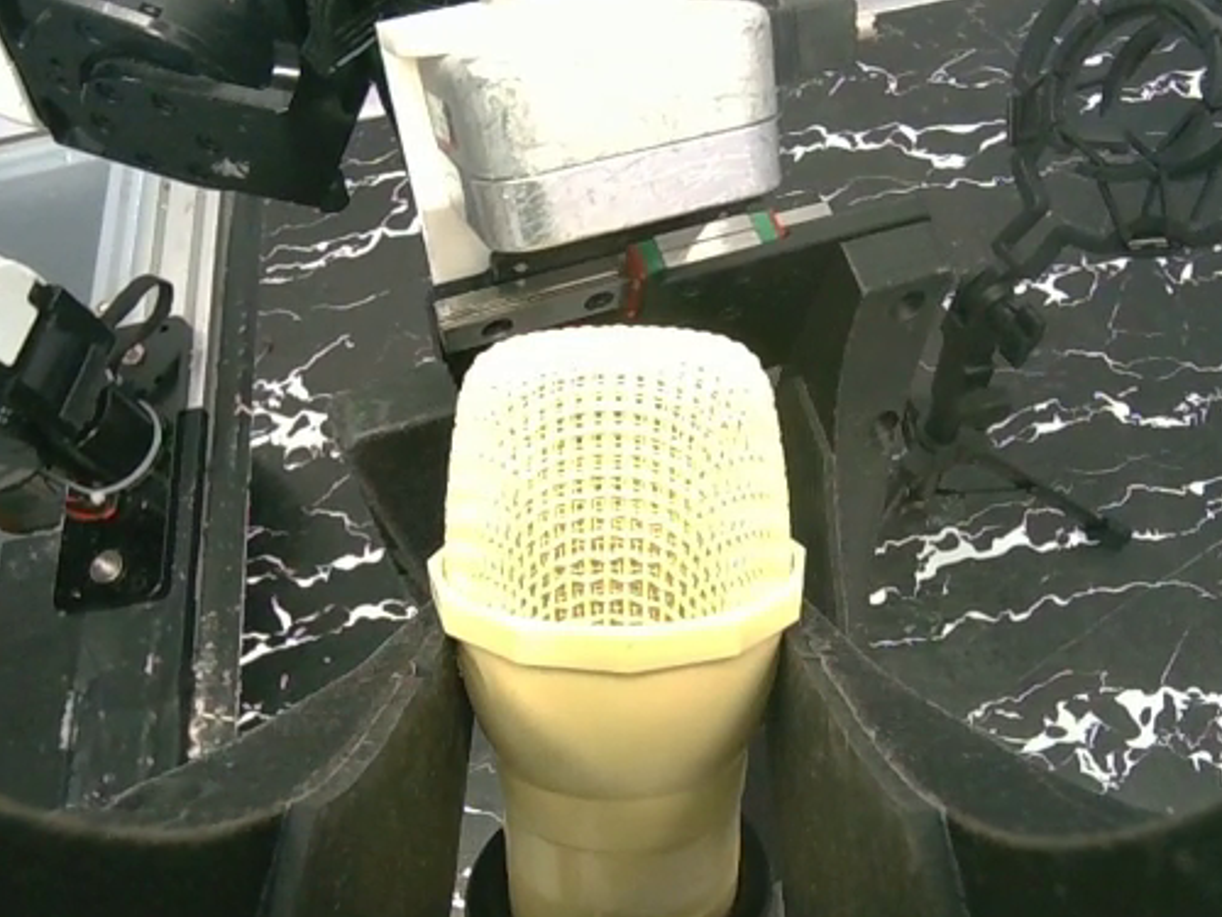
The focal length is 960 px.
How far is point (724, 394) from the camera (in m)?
0.116
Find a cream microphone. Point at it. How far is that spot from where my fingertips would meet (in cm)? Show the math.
Where the fingertips would meet: at (624, 616), depth ≈ 14.9 cm
Cream microphone: at (619, 558), depth ≈ 11.4 cm
Forward = object depth − fingertip depth = 11.4 − 14.9 = -3.5 cm
Right of the fingertips ≈ 0.0 cm
Down from the fingertips ≈ -1.1 cm
Total distance = √(forward² + right² + down²) = √((-3.5)² + 0.0² + (-1.1)²) = 3.7 cm
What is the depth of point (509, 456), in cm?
11.5
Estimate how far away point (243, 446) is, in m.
0.597
